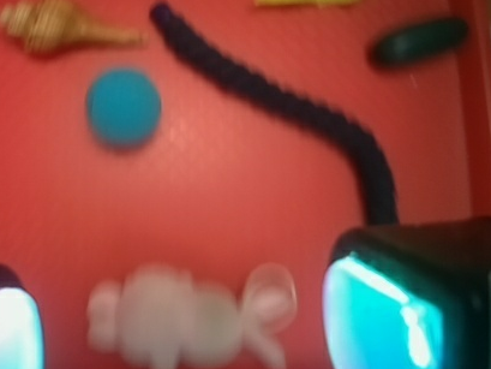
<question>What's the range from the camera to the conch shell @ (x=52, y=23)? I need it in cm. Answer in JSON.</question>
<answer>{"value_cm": 21.1}</answer>
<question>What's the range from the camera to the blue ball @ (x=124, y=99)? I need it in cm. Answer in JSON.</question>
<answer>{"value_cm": 20.9}</answer>
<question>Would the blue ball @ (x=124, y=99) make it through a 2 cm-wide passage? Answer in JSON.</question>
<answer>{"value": false}</answer>
